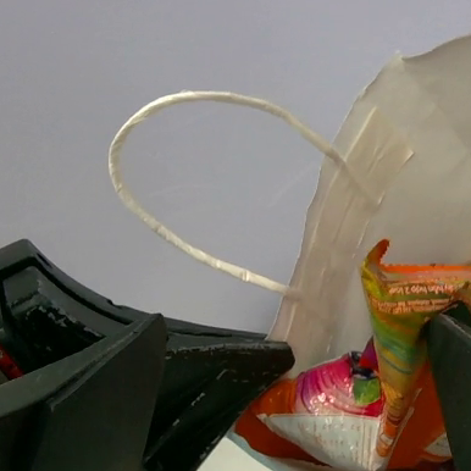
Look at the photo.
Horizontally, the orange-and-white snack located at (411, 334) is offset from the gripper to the right.
